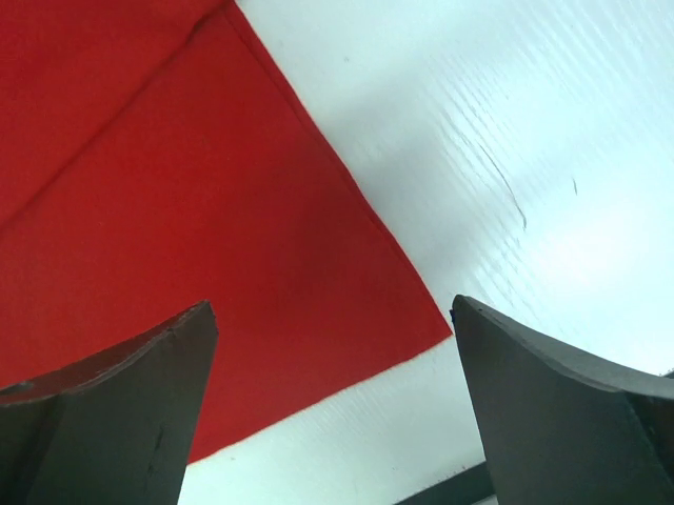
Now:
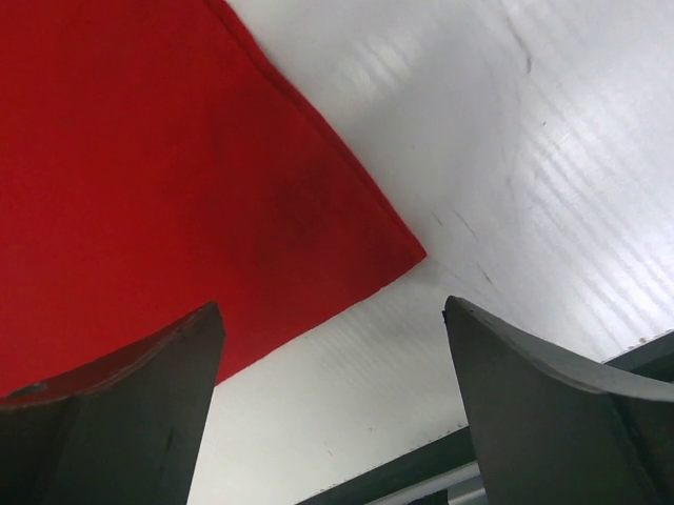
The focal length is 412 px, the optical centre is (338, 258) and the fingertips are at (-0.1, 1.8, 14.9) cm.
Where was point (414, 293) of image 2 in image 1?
[444, 363]
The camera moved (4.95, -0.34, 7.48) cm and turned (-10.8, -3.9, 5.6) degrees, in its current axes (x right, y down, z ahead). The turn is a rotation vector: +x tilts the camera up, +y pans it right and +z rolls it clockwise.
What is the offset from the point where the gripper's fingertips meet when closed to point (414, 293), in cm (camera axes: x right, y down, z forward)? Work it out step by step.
In image 1: (444, 363)
Lens distortion: small
Without the rotation = (444, 363) rotated by (10.8, 3.9, -5.6) degrees = (477, 273)
Disparity in x = 477 − 414 = 63 px
Pixels from centre = 477 − 338 = 139 px
Depth = (focal length × move right − pixels from centre × move ahead) / disparity = (412 × 4.95 − 139 × 7.48) / 63 = (2039.4 − 1039.72) / 63 = 999.68 / 63 = 15.9 cm
Right of the camera = (x − centre x) × depth / focal length = (414 − 338) × 15.9 / 412 = 2.9 cm
Down from the camera = (y − centre y) × depth / focal length = (293 − 258) × 15.9 / 412 = 1.4 cm
From the fingertips = (right, down, depth) − fingertips = (2.9, 1.4, 15.9) − (-0.1, 1.8, 14.9) = (3.0, -0.4, 1.0) cm
Would closing now pinch that exact spot? maybe
